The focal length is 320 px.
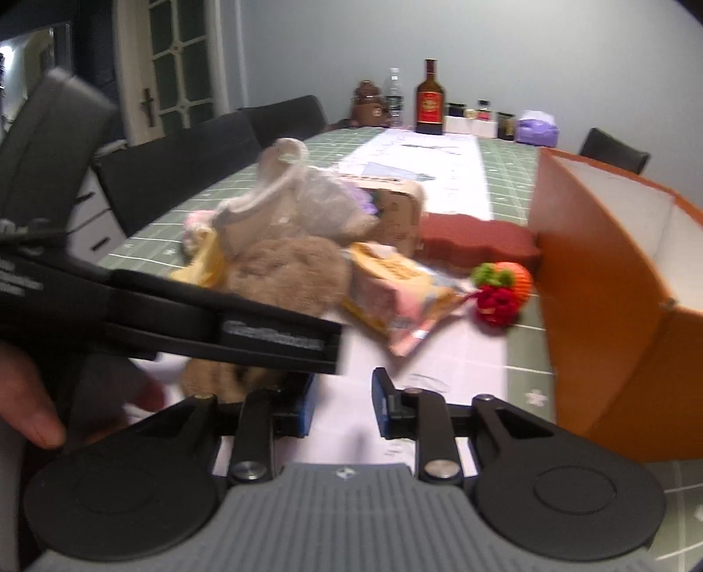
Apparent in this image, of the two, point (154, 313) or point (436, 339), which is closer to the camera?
point (154, 313)

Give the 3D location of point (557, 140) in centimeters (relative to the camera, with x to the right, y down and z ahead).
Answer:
(76.5, -56.5, 91.4)

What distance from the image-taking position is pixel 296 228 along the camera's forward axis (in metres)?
0.276

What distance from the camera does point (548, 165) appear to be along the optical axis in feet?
0.848

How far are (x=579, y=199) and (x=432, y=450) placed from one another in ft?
0.704

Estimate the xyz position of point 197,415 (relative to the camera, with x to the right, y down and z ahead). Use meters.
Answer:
(-0.039, 0.031, 0.076)

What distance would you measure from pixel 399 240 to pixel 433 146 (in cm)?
60.8

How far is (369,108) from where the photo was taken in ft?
3.306

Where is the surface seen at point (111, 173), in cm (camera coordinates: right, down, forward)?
(-37.1, -19.4, 39.4)

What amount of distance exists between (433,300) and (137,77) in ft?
7.019

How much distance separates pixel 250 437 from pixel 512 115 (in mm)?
1213

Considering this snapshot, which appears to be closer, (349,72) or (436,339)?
(436,339)

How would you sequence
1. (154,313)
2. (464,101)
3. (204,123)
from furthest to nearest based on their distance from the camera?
(464,101)
(204,123)
(154,313)

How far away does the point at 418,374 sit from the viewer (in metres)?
0.210

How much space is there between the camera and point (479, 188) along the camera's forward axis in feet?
1.649

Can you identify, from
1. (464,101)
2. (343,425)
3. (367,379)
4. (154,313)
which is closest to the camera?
(154,313)

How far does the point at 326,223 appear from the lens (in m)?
0.260

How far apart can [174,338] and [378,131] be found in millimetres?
1047

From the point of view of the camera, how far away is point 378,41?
3.020 ft

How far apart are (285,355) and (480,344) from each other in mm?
174

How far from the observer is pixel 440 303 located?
226mm

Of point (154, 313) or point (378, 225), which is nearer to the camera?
point (154, 313)

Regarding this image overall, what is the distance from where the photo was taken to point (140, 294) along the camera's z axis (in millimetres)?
75
